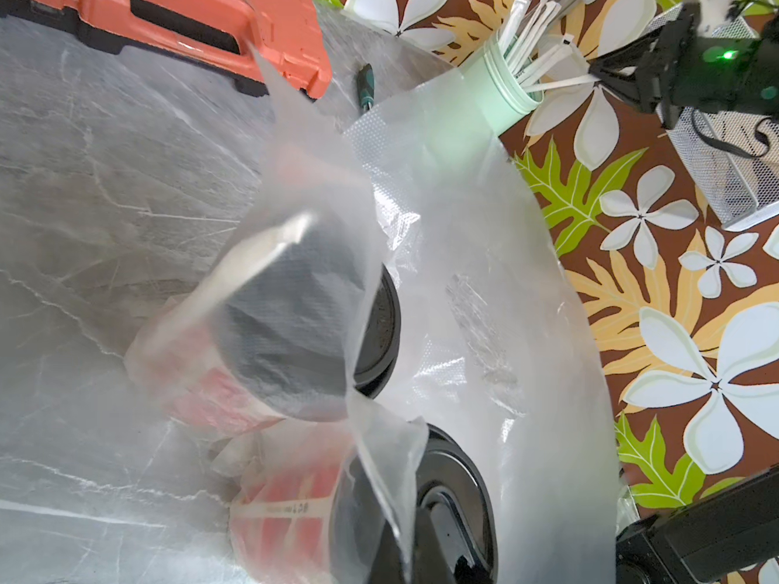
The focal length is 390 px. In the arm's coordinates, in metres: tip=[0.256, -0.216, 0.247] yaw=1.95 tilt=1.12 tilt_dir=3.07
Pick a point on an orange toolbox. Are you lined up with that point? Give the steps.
Orange toolbox: pixel (200, 14)
Going straight down, the gripper lands at: (159, 529)
Offset right in the image ≈ -0.076 m, ignoring height (the point only appears right of the landing spot because of the viewpoint)
Offset up in the image ≈ 0.371 m
Image right, in the arm's axes = (cos(yaw), sin(yaw)) = (cos(1.95), sin(1.95)) = (-0.370, 0.929)
Image up, in the arm's axes = (-sin(yaw), cos(yaw)) = (-0.929, -0.370)
Move = offset right × image right + offset up × image up = -0.076 × (-0.370, 0.929) + 0.371 × (-0.929, -0.370) = (-0.317, -0.208) m
Target = tip + move = (0.256, -0.216) + (-0.317, -0.208) = (-0.061, -0.424) m
Distance to move = √((-0.317)² + (-0.208)²) = 0.379 m
Lined up (within 0.02 m)? 0.379 ≥ 0.02, so no
